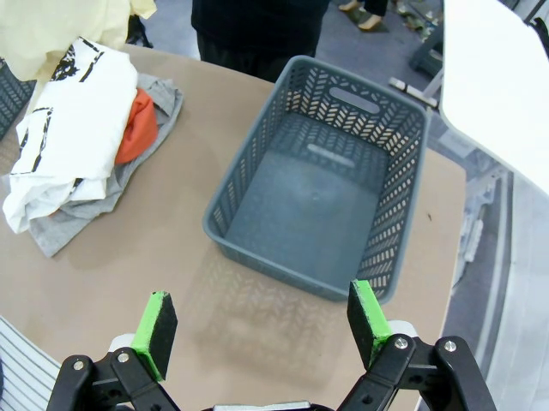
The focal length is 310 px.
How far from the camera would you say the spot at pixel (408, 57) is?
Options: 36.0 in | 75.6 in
75.6 in
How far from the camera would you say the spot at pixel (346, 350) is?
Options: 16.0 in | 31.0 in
16.0 in
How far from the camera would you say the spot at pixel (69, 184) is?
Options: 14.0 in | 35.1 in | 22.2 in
14.0 in
